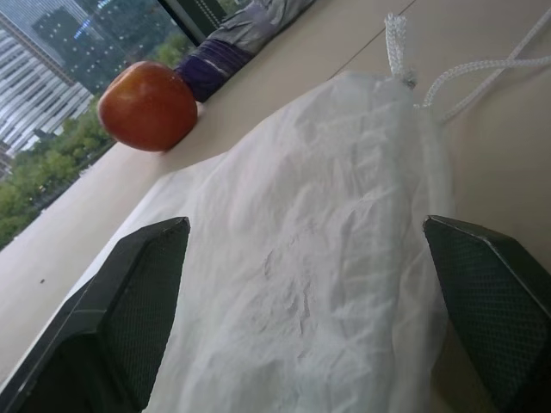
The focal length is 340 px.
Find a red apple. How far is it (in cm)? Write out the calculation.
Pixel: (146, 107)
Edge pixels: (118, 139), (180, 77)
Apparent size = sqrt((180 - 118)**2 + (139 - 77)**2) = 88 px
True size ~ 9.0 cm
Distance = focal length * true size / apparent size = 340 * 9.0 / 88 = 34.8 cm
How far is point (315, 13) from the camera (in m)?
0.34
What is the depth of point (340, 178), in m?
0.11
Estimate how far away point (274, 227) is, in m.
0.12
